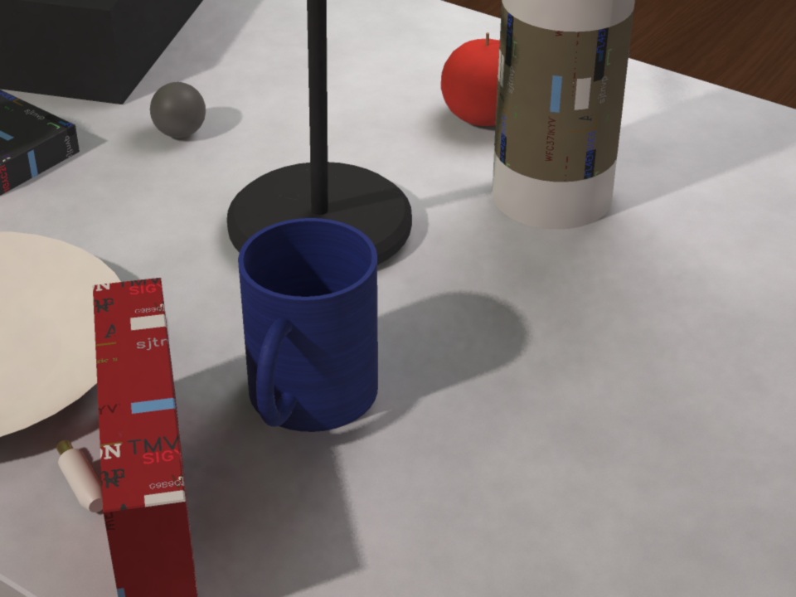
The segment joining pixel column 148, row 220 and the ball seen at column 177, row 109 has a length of 107 millimetres.
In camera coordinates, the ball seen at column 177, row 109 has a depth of 1081 millimetres.
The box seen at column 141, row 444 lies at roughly 707 millimetres from the camera.
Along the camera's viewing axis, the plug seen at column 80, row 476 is 797 millimetres out.
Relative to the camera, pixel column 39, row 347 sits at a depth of 902 millimetres.
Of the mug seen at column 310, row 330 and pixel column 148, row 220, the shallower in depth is the mug seen at column 310, row 330.
